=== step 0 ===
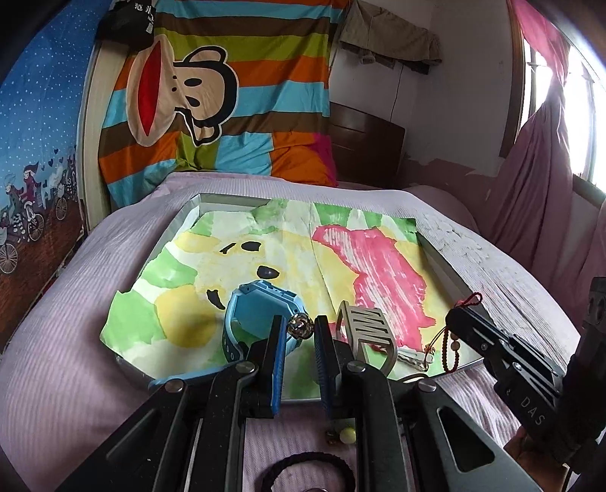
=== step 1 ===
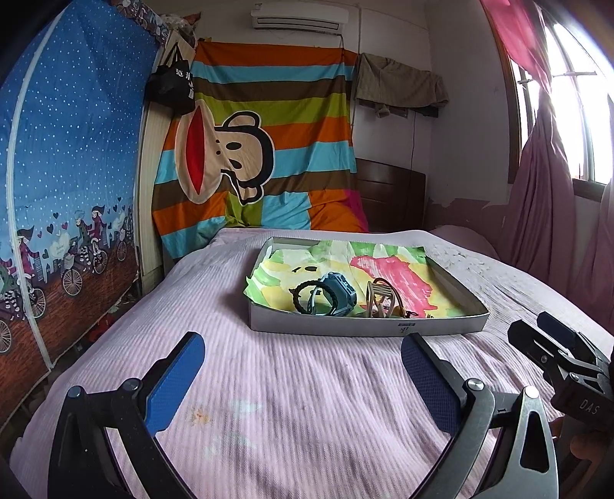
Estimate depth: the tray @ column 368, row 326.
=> 251 mm
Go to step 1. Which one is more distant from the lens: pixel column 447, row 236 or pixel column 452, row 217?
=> pixel column 452, row 217
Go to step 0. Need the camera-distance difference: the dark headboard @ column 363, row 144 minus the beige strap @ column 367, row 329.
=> 1308 mm
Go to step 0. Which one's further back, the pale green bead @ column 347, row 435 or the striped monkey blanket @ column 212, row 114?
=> the striped monkey blanket
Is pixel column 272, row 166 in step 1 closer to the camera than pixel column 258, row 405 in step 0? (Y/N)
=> N
